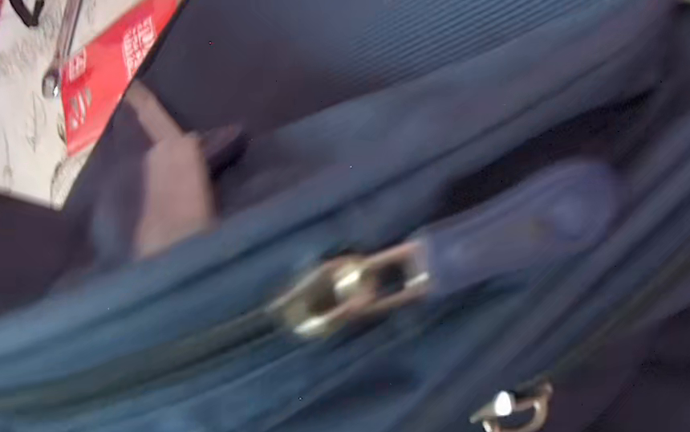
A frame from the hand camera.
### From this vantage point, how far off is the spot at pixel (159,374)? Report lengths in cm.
Close to 8.6 cm.

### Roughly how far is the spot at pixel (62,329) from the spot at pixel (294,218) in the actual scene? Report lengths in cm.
It's about 3.0 cm.

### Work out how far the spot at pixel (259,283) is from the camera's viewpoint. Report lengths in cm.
The depth is 8.1 cm.

